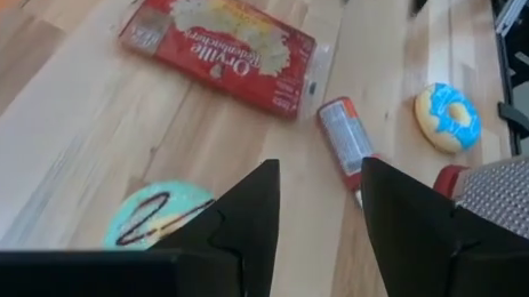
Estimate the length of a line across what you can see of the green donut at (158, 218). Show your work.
Real size ≈ 6.4 cm
Edge pixels: (103, 244), (195, 185)
Apparent size = √((195 − 103)² + (244 − 185)²) = 109 px
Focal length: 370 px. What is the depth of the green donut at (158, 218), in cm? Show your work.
Distance from the camera = focal length × real size / apparent size = 370 × 6.4 / 109 = 21.7 cm
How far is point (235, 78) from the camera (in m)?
0.32
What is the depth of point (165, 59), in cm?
29.9
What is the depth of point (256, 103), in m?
0.32
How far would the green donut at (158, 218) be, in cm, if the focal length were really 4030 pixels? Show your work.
Distance from the camera = focal length × real size / apparent size = 4030 × 6.4 / 109 = 236.6 cm
